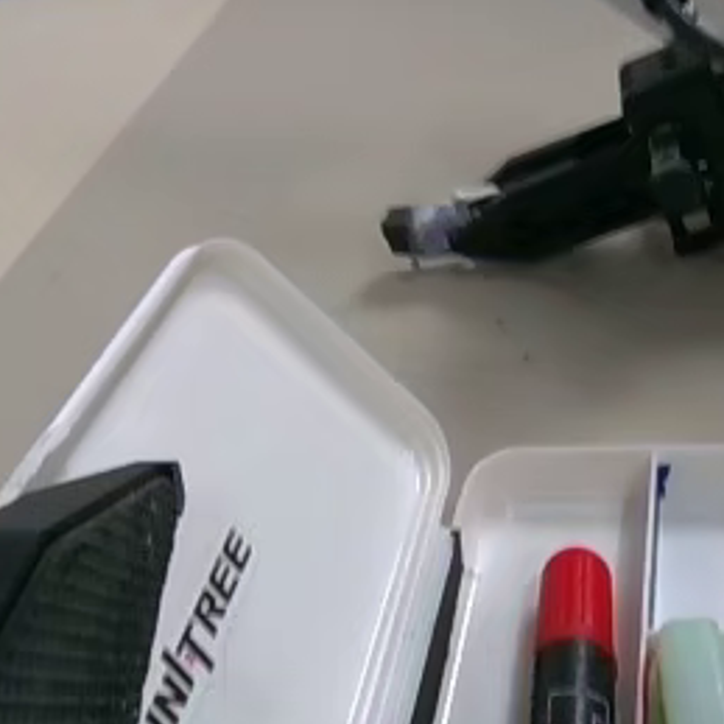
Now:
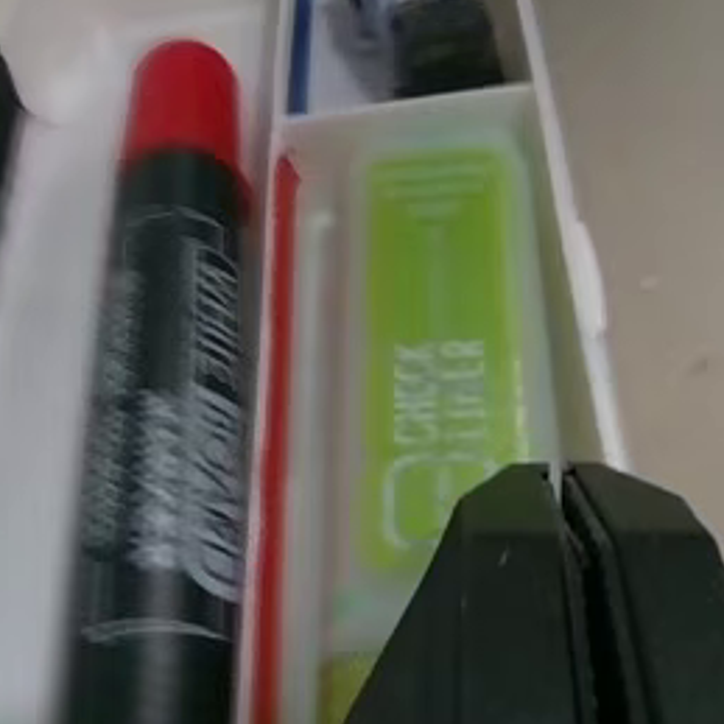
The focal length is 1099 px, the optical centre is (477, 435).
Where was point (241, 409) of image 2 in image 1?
out of view
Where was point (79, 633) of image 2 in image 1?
out of view
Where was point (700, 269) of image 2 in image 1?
out of view
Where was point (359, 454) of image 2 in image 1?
out of view
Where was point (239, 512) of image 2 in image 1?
out of view
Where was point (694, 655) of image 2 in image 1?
on the gripper
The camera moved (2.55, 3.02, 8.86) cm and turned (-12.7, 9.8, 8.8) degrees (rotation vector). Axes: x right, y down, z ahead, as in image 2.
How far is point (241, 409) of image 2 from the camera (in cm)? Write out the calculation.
In image 1: out of view, so can't triangulate
Depth by eye ≈ 12.8 cm
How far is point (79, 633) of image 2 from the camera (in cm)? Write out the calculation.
In image 1: out of view, so can't triangulate
Depth by eye ≈ 10.8 cm
